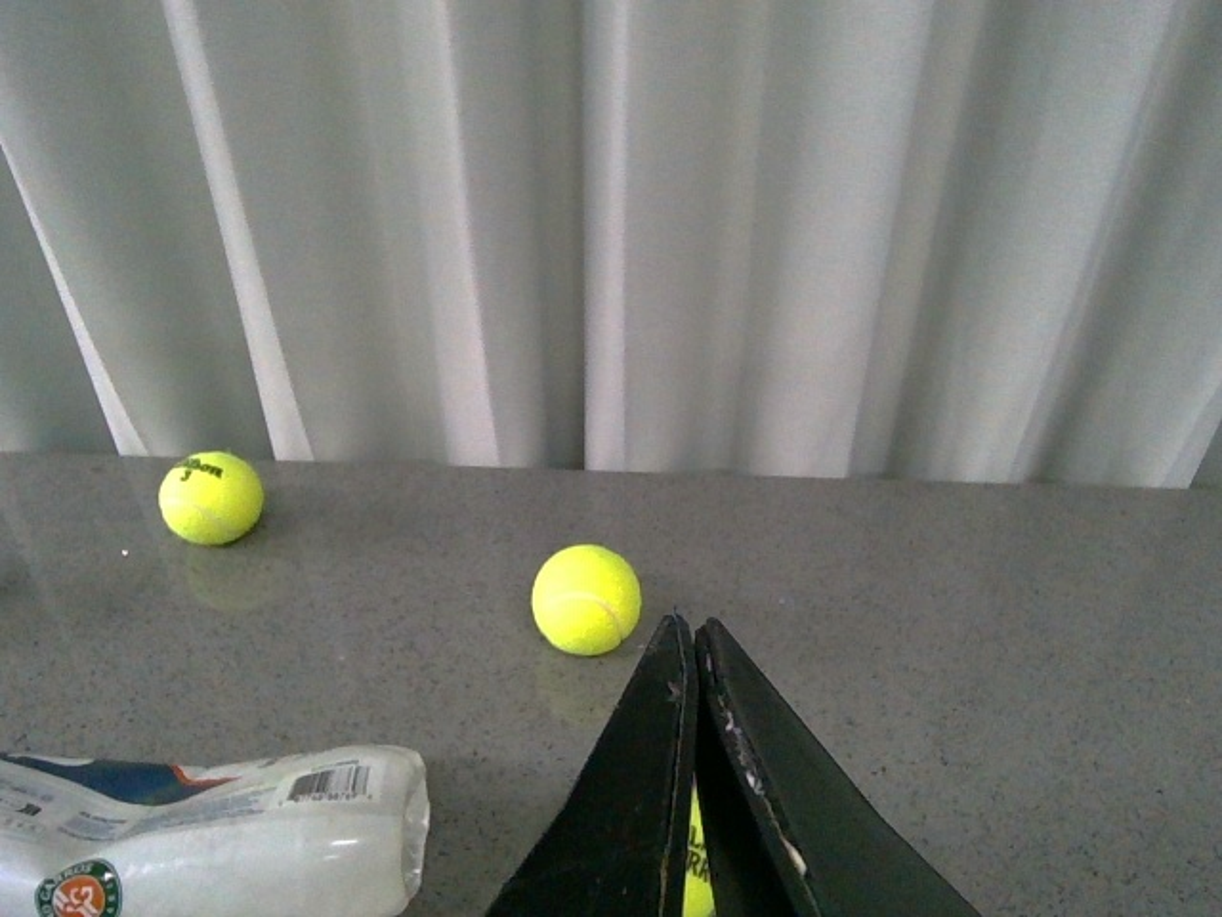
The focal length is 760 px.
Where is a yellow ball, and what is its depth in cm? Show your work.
Location: (210, 495)
Edge pixels: (191, 458), (232, 540)
Size in pixels = sqrt((232 - 191)^2 + (540 - 458)^2) = 92 px
True size: about 6.6 cm
Distance = focal length * true size / size in pixels = 760 * 6.6 / 92 = 54.5 cm
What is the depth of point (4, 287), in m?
0.619
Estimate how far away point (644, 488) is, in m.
0.650
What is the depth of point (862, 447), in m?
0.685
